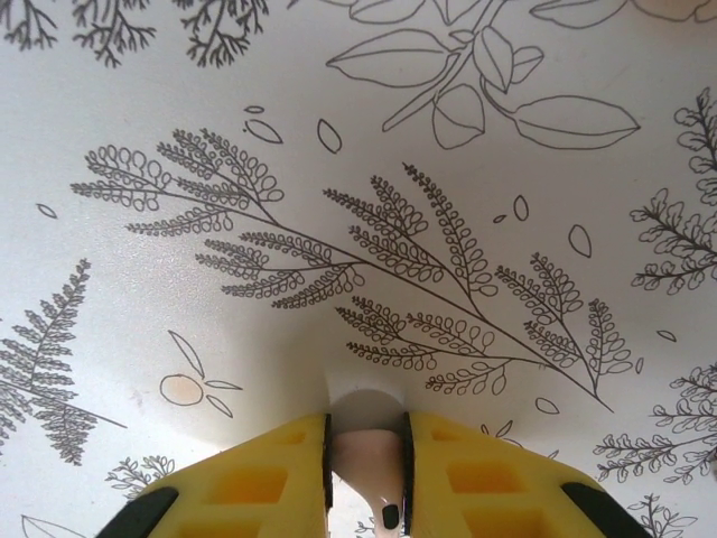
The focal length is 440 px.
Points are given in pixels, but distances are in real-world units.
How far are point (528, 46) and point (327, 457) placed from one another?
7.4 cm

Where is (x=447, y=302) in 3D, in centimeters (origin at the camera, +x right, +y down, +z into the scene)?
(1.6, 0.6, 8.2)

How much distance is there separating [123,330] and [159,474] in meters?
0.037

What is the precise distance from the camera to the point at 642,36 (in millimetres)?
65

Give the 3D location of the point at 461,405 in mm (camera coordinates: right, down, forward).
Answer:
(21, 29, 91)

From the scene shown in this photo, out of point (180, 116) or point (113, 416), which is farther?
point (113, 416)

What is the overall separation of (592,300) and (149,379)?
8.7cm

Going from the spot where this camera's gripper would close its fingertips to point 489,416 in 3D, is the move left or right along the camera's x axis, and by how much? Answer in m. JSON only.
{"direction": "right", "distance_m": 0.026}

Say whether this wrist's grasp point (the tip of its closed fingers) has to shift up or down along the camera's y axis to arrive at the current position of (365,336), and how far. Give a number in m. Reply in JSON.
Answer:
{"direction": "up", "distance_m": 0.023}

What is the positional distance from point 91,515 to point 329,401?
0.065 m

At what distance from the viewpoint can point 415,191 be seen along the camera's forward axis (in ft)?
0.240

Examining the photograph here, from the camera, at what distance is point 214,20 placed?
6.3cm

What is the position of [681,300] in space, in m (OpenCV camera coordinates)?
(0.061, 0.006, 0.083)

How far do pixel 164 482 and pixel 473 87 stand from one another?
0.249 ft

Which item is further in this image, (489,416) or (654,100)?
(489,416)

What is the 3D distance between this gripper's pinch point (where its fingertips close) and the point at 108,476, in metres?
0.059

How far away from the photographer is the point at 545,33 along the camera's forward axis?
6.4 centimetres

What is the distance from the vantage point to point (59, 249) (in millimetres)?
75

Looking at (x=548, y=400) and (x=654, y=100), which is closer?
(x=654, y=100)

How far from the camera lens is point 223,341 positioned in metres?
0.083

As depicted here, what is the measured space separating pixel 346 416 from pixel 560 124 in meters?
0.068

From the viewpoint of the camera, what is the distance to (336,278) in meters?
0.079

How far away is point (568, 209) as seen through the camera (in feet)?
0.247

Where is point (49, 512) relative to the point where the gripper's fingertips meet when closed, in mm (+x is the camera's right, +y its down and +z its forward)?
(-73, 21, 7)

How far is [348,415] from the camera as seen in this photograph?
9.1 cm
